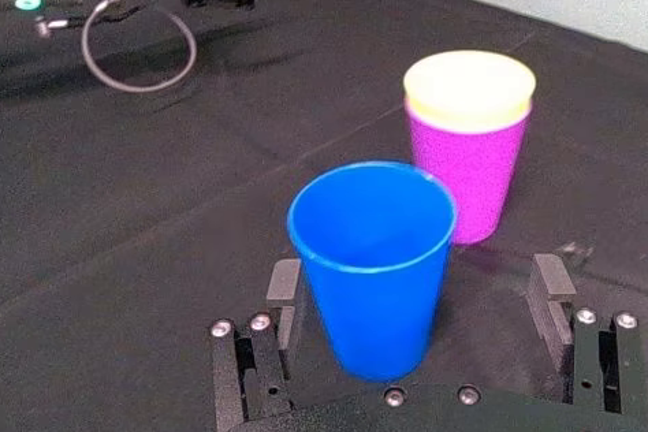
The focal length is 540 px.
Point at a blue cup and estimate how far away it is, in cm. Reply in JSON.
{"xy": [369, 226], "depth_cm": 24.7}
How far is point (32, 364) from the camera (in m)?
0.251
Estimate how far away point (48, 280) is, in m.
0.293
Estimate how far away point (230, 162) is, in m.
0.379
